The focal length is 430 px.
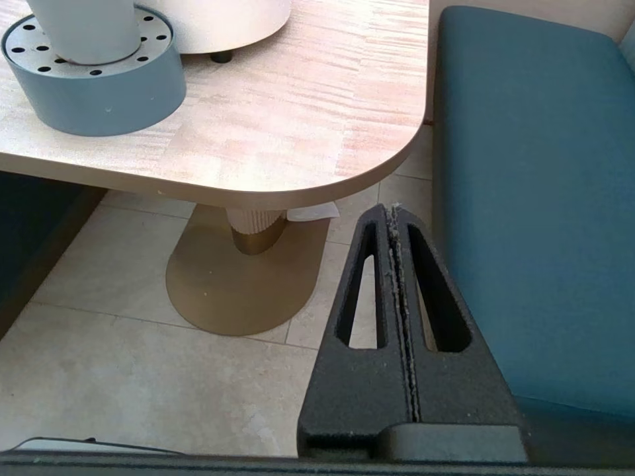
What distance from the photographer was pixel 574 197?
2.525 ft

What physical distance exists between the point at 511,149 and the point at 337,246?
521mm

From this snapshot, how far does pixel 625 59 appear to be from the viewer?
1.12 m

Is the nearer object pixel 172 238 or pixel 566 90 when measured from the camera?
pixel 566 90

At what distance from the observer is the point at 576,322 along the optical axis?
1.992ft

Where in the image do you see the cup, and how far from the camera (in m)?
[86,30], 0.301 m

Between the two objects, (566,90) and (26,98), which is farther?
(566,90)

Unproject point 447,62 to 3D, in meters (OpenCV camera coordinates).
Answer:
(0.341, -0.462, 1.097)

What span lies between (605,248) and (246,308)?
0.77 m

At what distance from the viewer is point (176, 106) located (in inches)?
14.36

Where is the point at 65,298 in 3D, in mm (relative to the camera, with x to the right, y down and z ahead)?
(-603, 146, 1062)

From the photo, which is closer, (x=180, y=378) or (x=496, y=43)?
(x=180, y=378)

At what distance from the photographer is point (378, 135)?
1.169ft

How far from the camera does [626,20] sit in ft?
3.88

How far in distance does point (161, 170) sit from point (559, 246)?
65.0 cm

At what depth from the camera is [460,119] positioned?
0.92 m

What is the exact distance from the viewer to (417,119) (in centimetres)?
37.5

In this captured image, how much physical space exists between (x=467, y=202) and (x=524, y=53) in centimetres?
61.1
